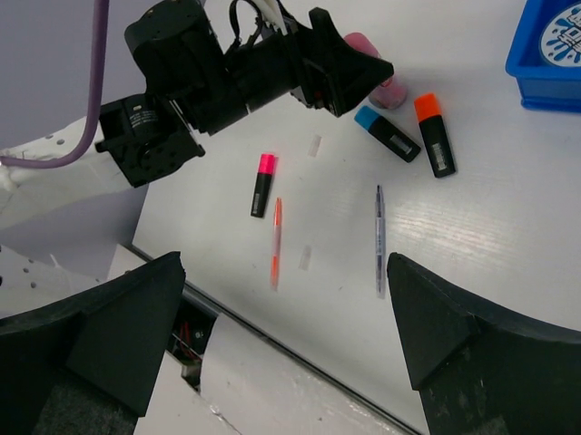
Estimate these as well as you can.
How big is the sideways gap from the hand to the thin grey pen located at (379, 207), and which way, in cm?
11.0 cm to the right
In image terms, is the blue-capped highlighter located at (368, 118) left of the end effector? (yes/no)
no
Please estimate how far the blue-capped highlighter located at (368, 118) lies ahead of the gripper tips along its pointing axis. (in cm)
32.8 cm
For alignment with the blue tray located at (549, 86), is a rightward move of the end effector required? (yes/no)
yes
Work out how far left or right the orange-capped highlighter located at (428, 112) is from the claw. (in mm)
161 mm to the right
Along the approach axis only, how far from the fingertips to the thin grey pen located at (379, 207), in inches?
8.8 in
